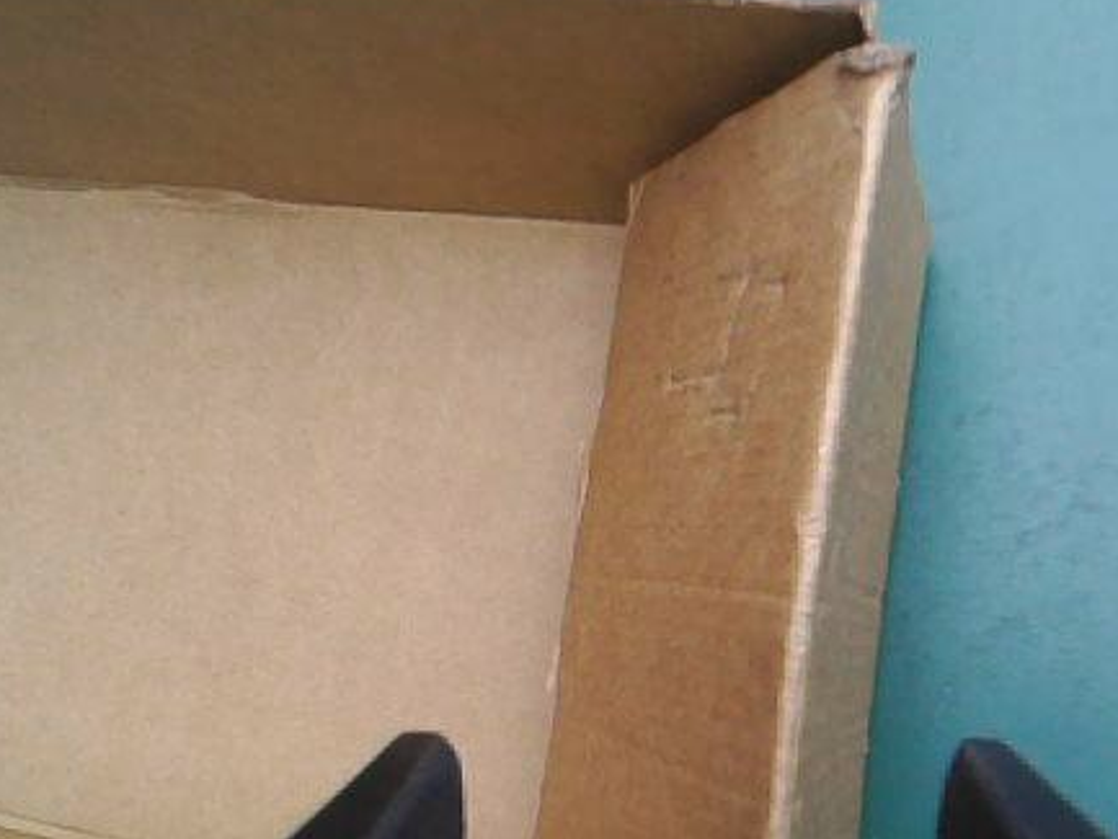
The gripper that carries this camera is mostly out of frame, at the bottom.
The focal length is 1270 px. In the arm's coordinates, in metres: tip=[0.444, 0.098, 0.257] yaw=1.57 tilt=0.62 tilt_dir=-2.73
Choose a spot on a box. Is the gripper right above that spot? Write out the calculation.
Box: at (367, 360)
Going straight down, the gripper lands at: (891, 791)
Gap right in the image ≈ -0.135 m
Gap up in the image ≈ 0.106 m
Image right, in the arm's axes = (cos(yaw), sin(yaw)) = (cos(1.57), sin(1.57)) = (0.001, 1.000)
Image up, in the arm's axes = (-sin(yaw), cos(yaw)) = (-1.000, 0.001)
Move = gap right · image right + gap up · image up = -0.135 · (0.001, 1.000) + 0.106 · (-1.000, 0.001) = (-0.106, -0.135) m
Target = tip + move = (0.444, 0.098) + (-0.106, -0.135) = (0.338, -0.037) m
Distance to move = √((-0.106)² + (-0.135)²) = 0.172 m
Lined up (within 0.02 m)? 0.172 ≥ 0.02, so no
